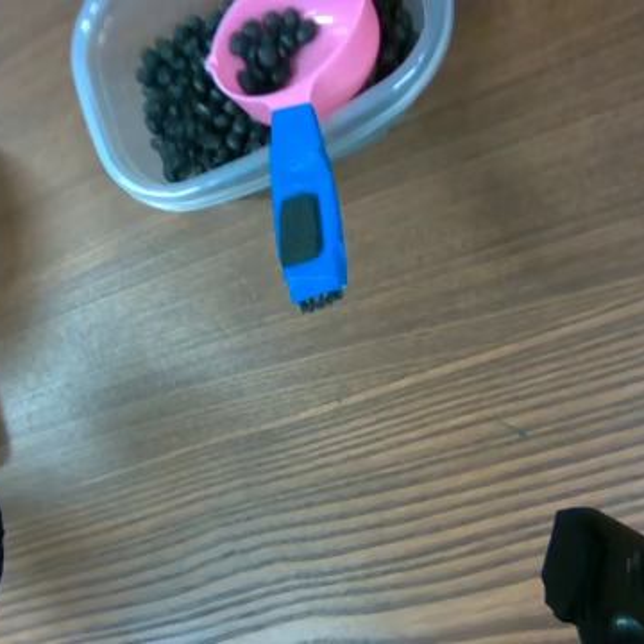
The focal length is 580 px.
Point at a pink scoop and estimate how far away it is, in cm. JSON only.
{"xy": [335, 59], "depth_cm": 22.5}
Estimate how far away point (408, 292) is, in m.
0.29
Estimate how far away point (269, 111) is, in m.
0.24
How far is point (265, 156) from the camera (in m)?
0.23
